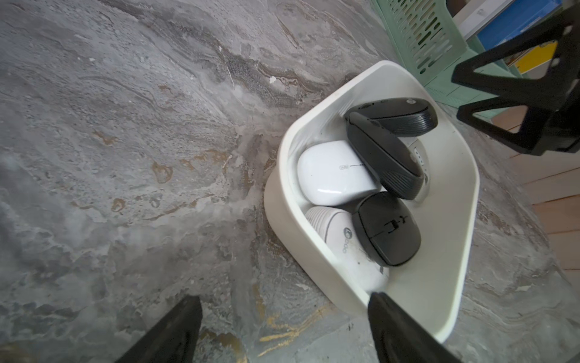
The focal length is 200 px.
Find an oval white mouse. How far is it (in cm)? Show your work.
Pixel: (335, 178)
Endpoints: (327, 142), (345, 202)
Span in pixels = √((345 - 327)² + (202 - 142)²) = 63 px
Physical span ≈ 5.4 cm
Distance from the camera = focal length × physical span / span in pixels = 200 × 5.4 / 63 = 17.1 cm
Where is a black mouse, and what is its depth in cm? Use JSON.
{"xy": [383, 222], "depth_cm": 16.3}
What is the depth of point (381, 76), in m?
0.231
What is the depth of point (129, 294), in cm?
12.1
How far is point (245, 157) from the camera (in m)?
0.184
